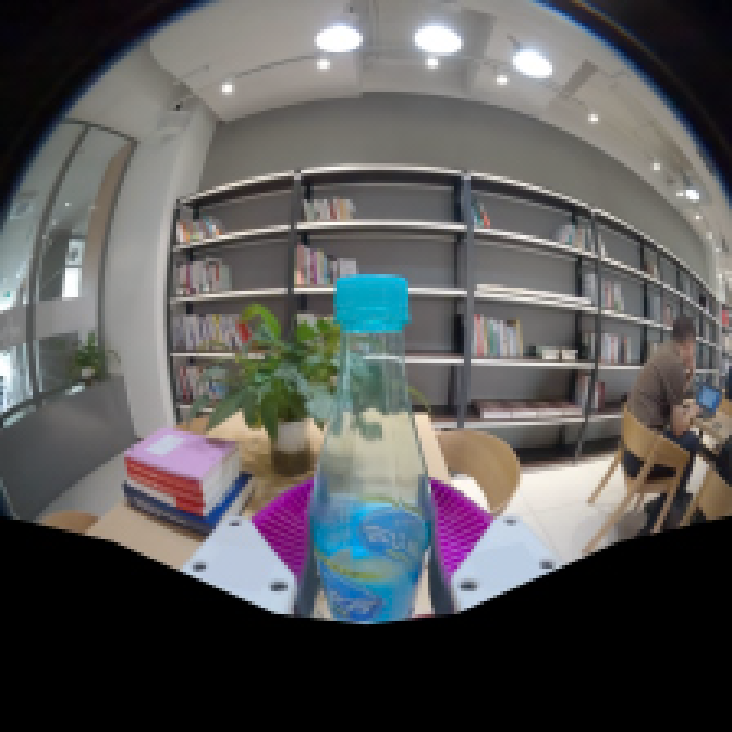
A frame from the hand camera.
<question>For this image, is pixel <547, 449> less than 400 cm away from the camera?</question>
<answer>Yes.</answer>
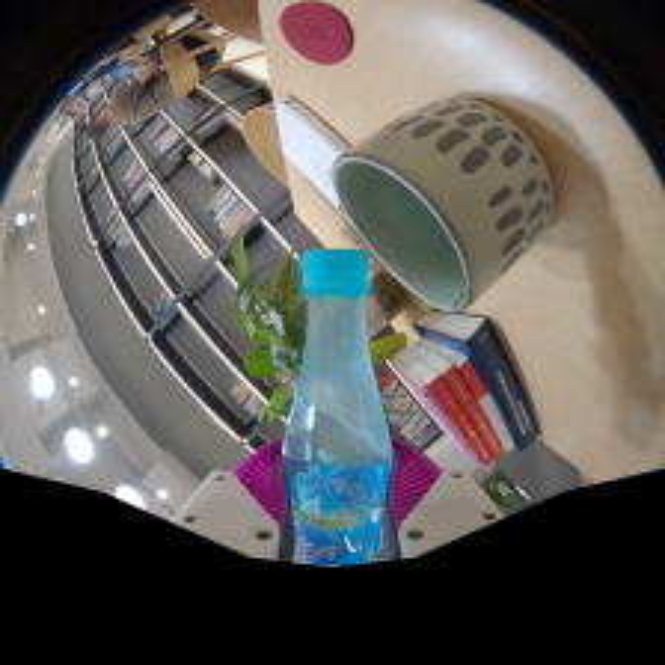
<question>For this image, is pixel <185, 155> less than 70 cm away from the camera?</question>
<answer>No.</answer>
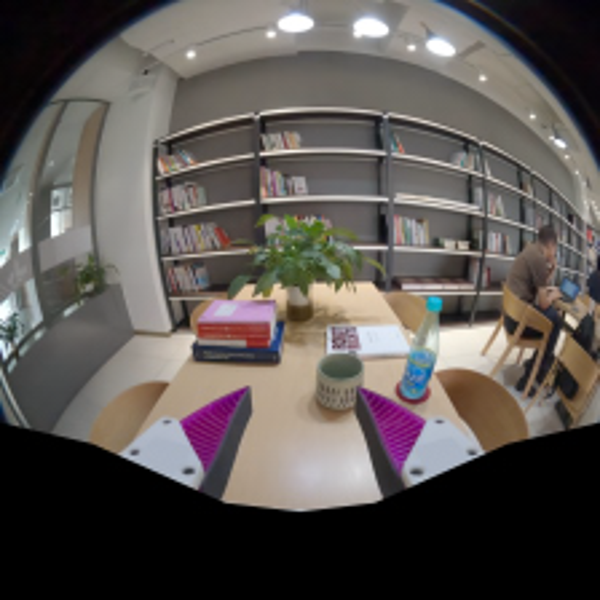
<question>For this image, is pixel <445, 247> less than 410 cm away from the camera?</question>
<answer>Yes.</answer>
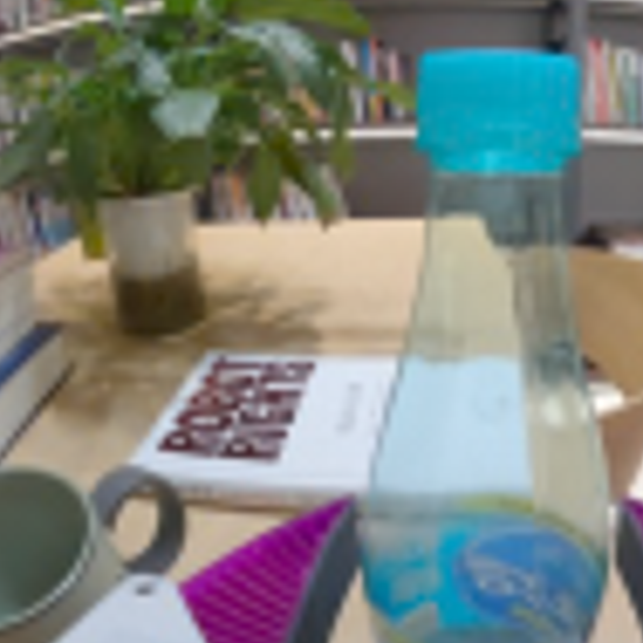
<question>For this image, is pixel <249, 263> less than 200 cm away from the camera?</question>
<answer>Yes.</answer>
